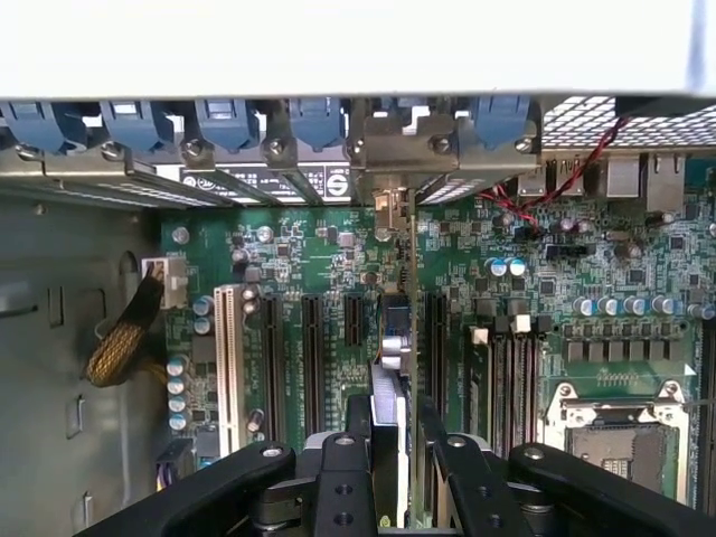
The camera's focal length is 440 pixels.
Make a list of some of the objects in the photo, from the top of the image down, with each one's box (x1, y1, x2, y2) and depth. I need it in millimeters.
green motherboard: [162, 161, 716, 505]; 214 mm
black cable bundle: [85, 264, 166, 387]; 153 mm

